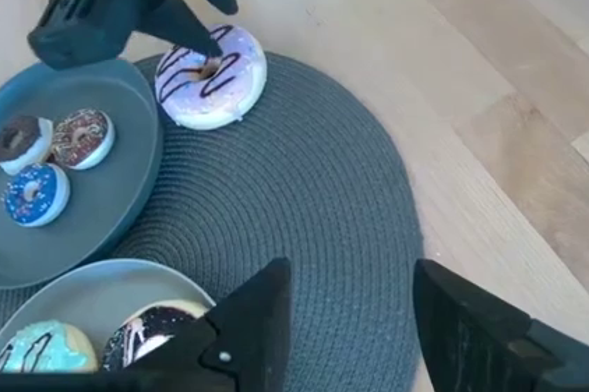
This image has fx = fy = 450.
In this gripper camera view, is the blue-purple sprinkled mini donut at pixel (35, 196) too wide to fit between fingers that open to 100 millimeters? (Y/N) N
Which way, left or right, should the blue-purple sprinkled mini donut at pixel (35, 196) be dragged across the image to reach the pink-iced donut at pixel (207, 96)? right
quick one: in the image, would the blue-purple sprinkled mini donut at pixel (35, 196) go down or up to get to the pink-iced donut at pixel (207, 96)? up
